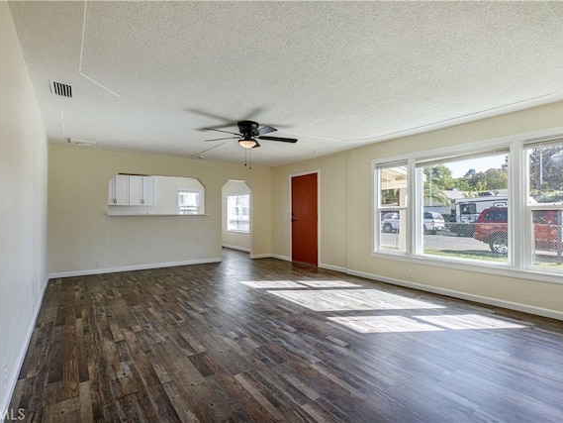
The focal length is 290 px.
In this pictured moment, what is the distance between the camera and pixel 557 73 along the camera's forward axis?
2718mm

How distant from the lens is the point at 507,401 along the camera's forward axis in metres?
1.95

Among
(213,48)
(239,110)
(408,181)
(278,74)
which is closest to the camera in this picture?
(213,48)

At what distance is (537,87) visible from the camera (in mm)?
3001

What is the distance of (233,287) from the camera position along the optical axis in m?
4.62

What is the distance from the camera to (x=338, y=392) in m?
1.99

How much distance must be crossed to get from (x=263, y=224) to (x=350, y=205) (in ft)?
9.34

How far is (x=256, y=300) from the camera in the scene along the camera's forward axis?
13.0 feet

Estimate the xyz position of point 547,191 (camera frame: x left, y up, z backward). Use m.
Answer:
(-3.09, 0.23, -3.52)

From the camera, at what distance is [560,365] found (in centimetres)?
241

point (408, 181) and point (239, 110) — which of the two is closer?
point (239, 110)

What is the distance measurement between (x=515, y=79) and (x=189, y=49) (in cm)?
296

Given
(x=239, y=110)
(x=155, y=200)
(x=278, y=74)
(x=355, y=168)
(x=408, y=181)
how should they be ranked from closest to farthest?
(x=278, y=74), (x=239, y=110), (x=408, y=181), (x=355, y=168), (x=155, y=200)

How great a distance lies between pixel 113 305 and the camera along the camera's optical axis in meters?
3.68

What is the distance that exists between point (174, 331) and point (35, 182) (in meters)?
2.23

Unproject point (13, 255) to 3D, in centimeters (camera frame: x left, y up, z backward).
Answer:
(189, -31, -198)

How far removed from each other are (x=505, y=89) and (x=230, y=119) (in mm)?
3044

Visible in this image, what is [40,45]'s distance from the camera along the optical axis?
2.10 m

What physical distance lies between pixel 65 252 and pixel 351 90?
17.9ft

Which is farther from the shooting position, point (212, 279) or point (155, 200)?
point (155, 200)

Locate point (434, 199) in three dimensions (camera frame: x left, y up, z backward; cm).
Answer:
(-233, 18, -455)

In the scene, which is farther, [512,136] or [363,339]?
[512,136]

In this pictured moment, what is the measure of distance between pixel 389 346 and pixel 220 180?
5390 mm
